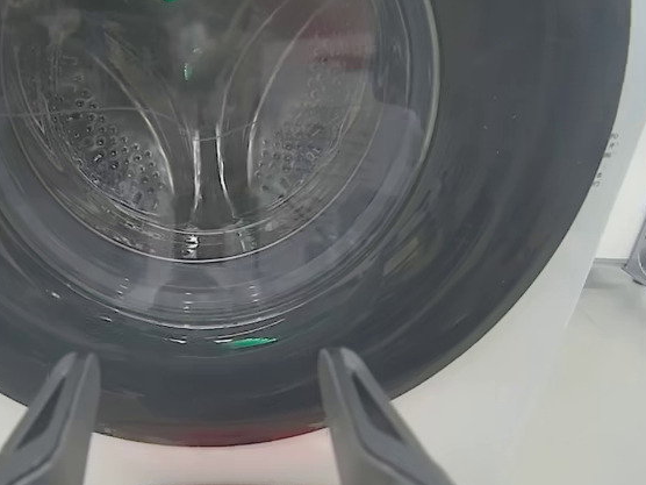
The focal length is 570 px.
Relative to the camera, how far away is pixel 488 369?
1.559 feet

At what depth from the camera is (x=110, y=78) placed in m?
0.373

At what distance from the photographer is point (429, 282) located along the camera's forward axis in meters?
0.401

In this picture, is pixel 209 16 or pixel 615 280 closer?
pixel 209 16

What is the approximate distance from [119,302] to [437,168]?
0.766ft

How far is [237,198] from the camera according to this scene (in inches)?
16.56

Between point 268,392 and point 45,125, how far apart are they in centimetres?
24.2

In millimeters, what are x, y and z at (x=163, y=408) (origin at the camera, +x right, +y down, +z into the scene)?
(-113, 121, 392)

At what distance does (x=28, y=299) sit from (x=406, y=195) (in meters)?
0.267

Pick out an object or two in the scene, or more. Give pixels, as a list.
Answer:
- washing machine door (501, 150)

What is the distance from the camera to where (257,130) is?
40.5cm

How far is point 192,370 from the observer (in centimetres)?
39.3

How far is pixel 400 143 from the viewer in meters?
0.399

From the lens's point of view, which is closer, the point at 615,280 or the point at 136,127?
the point at 136,127

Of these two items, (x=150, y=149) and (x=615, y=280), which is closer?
(x=150, y=149)

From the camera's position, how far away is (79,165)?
385 mm

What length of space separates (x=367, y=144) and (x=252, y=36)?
0.338 feet

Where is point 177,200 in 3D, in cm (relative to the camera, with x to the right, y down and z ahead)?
(-10.6, -3.1, 41.4)
